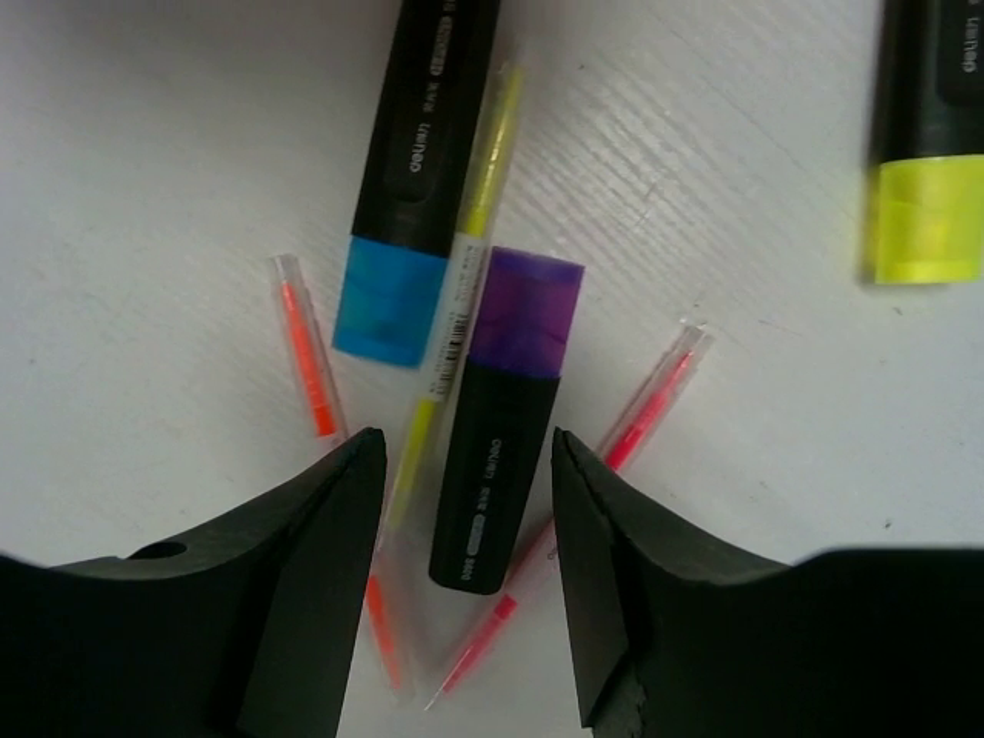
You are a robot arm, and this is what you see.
What's the approach distance from the fingertips to the yellow-capped highlighter seen at (927, 199)? (in mm) Number only. Answer: 53
How far apart are the jaw tips and the yellow pen seen at (489, 165)? (in mm) Number only. Answer: 76
How far into the scene is the blue-capped highlighter seen at (405, 223), counting from the camera? (in mm) Number only. Answer: 158
how much further forward from the jaw tips to the pink pen seen at (664, 385)
(in mm) Number only. Answer: 31
how much left or right till im lined up with the blue-capped highlighter seen at (405, 223)
(in mm) Answer: left: 17
Must the jaws be moved left so they line up with the pink pen seen at (664, 385)? True or false? Answer: false
